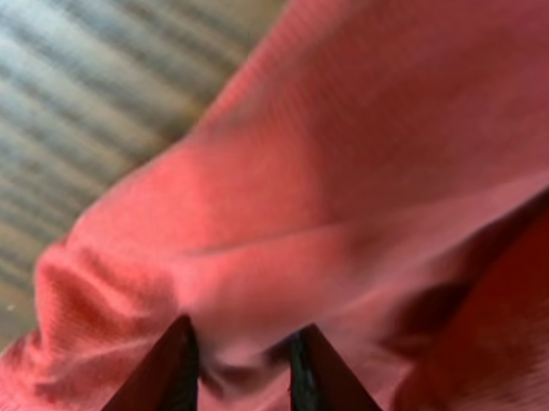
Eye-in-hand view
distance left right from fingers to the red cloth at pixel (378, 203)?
1.9 cm to the right

